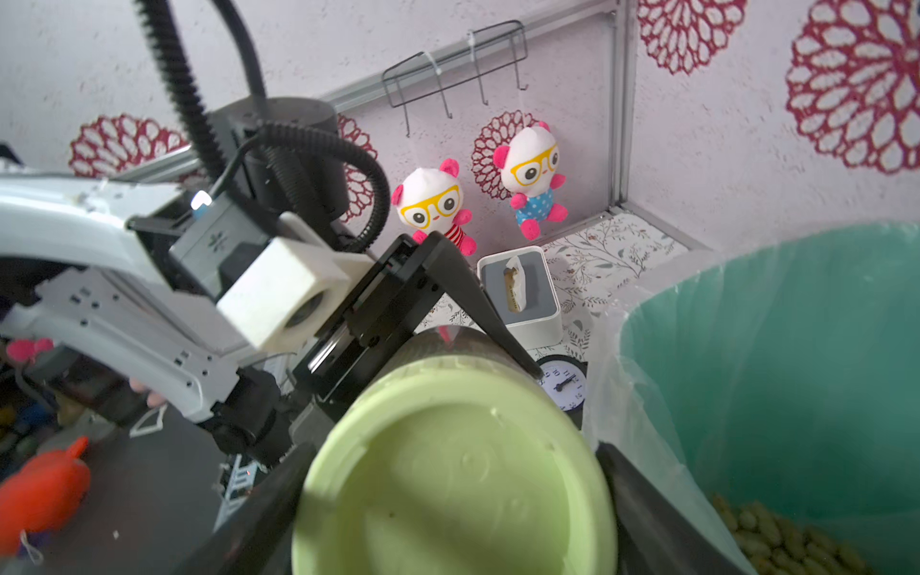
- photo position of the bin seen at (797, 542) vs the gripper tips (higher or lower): Lower.
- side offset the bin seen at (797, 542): Right 25.9 cm.
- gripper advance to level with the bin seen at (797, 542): 7.6 cm.
